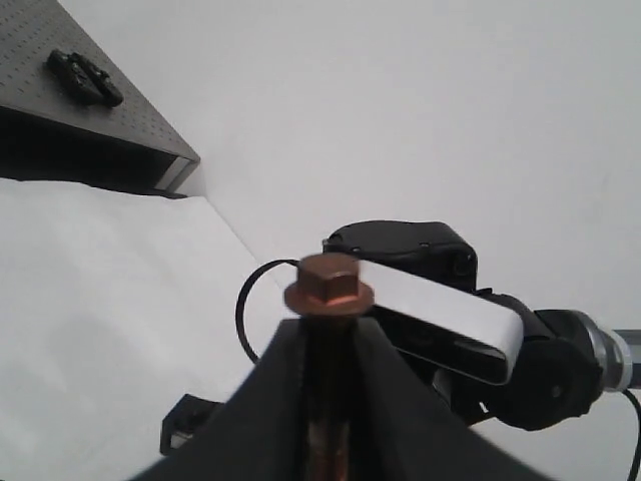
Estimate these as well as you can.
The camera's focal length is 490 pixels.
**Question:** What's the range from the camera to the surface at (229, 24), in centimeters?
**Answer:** Approximately 90.1 cm.

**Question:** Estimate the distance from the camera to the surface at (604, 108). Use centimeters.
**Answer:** Approximately 70.7 cm.

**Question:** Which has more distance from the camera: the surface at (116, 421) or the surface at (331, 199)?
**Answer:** The surface at (331, 199).

